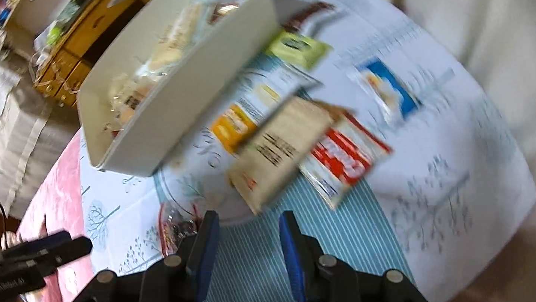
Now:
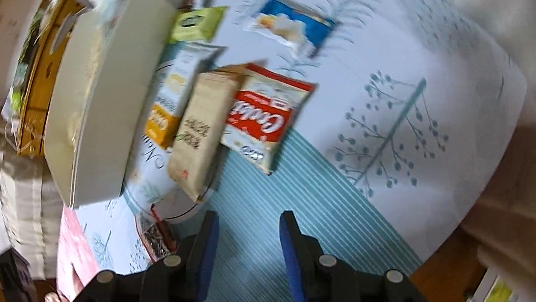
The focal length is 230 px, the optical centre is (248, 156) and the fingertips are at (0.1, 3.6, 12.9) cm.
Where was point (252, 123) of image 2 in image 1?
[335, 162]
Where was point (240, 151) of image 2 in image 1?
[315, 182]
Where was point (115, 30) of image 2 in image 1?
[227, 19]
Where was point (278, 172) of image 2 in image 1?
[340, 210]
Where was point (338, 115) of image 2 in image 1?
[403, 180]
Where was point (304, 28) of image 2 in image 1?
[400, 100]
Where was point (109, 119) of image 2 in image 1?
[181, 99]
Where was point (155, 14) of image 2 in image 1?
[264, 21]
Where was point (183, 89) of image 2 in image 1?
[273, 104]
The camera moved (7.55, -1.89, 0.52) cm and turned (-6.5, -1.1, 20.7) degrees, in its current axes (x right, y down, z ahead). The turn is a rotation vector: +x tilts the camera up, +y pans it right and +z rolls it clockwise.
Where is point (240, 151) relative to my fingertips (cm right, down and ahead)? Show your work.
Match in image 1: (315, 182)
Lens distortion: small
Without the rotation = (315, 182) rotated by (6.5, 1.1, -20.7) degrees = (320, 130)
Shift in x = 320 − 240 = 80 px
Pixels from centre = 320 − 248 = 72 px
Depth = (focal length × move right − pixels from centre × move ahead) ÷ shift = (230 × 7.55 − 72 × 0.52) ÷ 80 = (1736.5 − 37.44) ÷ 80 = 1699.06 ÷ 80 = 21.2 cm
Right of the camera = (x − centre x) × depth ÷ focal length = (240 − 248) × 21.2 ÷ 230 = -0.7 cm
Down from the camera = (y − centre y) × depth ÷ focal length = (151 − 156) × 21.2 ÷ 230 = -0.5 cm
From the fingertips = (right, down, depth) − fingertips = (-0.7, -0.5, 21.2) − (0.1, 3.6, 12.9) = (-0.8, -4.1, 8.3) cm
Between the fingers? no
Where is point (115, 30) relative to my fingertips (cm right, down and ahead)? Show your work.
Match in image 1: (227, 19)
Lens distortion: too large to triangulate
Estimated depth ≈ 19.5 cm
Right of the camera ≈ -14.8 cm
Down from the camera ≈ -14.1 cm
From the fingertips = (right, down, depth) − fingertips = (-14.8, -14.1, 19.5) − (0.1, 3.6, 12.9) = (-14.9, -17.7, 6.6) cm
Between the fingers? no
